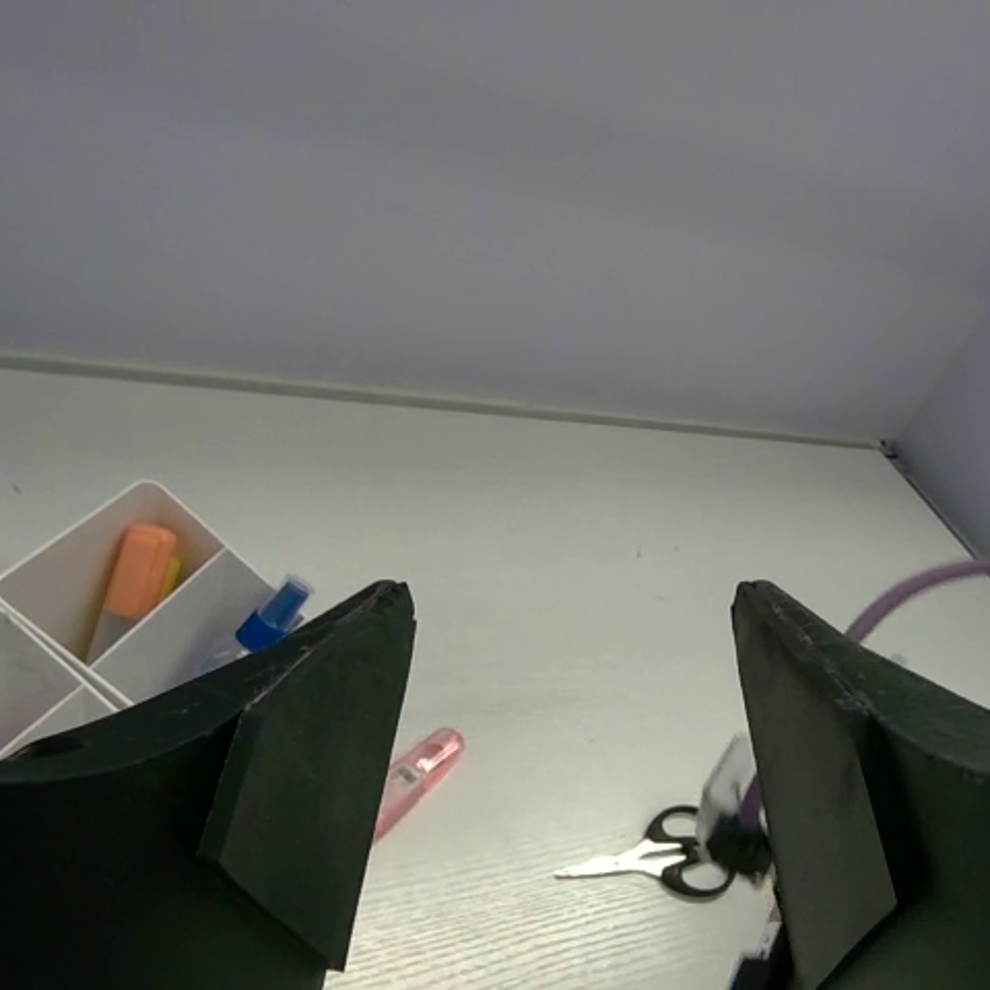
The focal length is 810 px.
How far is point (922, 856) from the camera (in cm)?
6.4
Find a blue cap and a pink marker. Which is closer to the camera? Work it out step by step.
Blue cap: pixel (281, 609), depth: about 40.4 cm
Pink marker: pixel (434, 757), depth: about 47.9 cm
Compare the depths: 40.4 < 47.9
Answer: blue cap
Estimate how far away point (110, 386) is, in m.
0.630
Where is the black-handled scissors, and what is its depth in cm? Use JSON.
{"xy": [667, 854], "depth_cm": 49.7}
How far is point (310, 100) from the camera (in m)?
0.596
